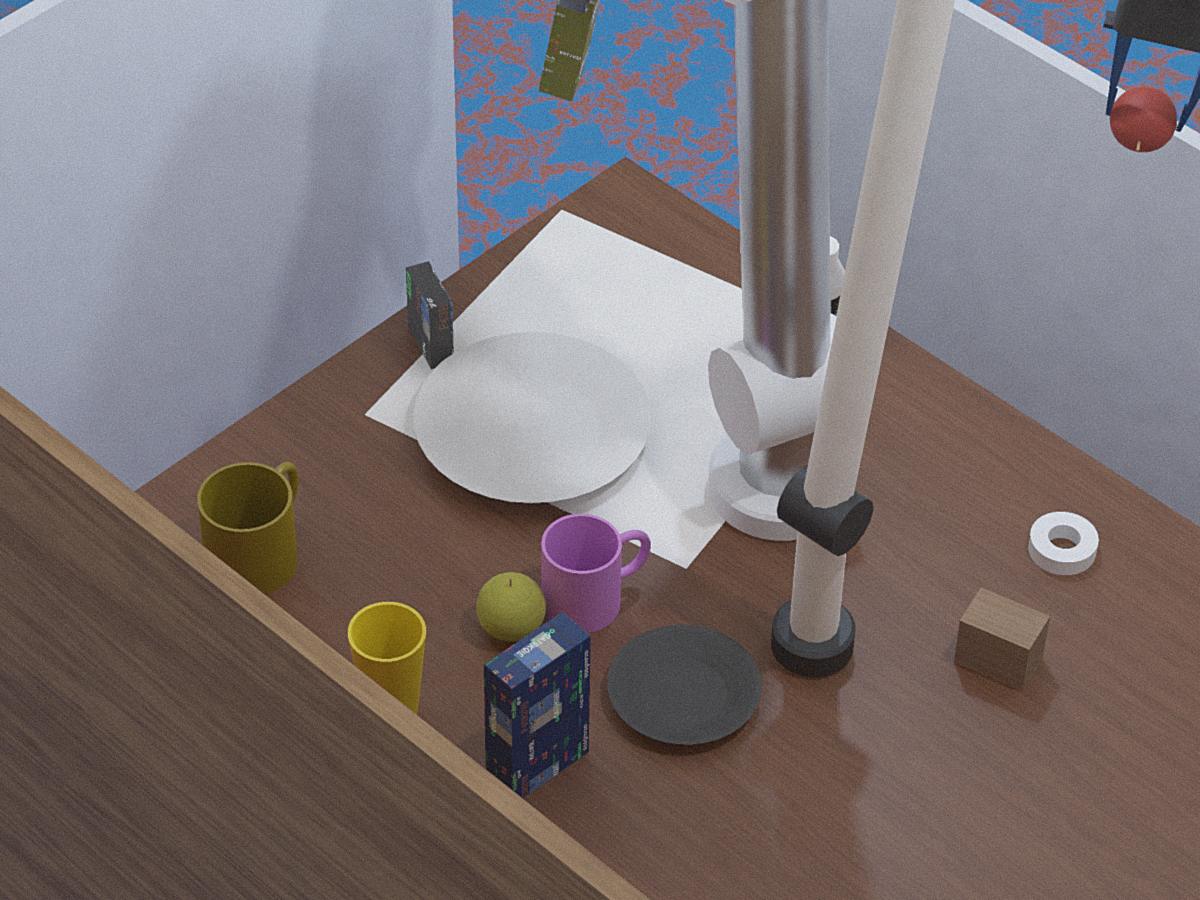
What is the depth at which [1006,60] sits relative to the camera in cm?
335.4

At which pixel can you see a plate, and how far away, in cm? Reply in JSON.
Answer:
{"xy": [532, 417], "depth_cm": 325.4}

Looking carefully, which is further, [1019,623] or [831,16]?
[831,16]

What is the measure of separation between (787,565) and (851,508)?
0.855ft

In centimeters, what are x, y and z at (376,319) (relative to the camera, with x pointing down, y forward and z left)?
(-15.6, 386.3, 26.8)

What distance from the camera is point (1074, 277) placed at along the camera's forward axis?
3461 mm

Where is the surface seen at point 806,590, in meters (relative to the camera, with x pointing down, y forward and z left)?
(0.129, 2.968, -0.190)

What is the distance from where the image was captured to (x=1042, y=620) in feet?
9.86

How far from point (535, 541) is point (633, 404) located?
0.20m

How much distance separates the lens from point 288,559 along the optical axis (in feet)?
10.13

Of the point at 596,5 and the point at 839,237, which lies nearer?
the point at 596,5

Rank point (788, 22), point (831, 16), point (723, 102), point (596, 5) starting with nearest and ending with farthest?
point (788, 22) → point (596, 5) → point (831, 16) → point (723, 102)

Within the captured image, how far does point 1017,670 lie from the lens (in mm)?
3007

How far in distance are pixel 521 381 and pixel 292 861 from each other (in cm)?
76.4

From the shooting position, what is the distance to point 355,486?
319.2cm

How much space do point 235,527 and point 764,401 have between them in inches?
21.13

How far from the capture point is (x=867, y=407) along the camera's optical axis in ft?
9.24

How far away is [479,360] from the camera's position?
3293mm
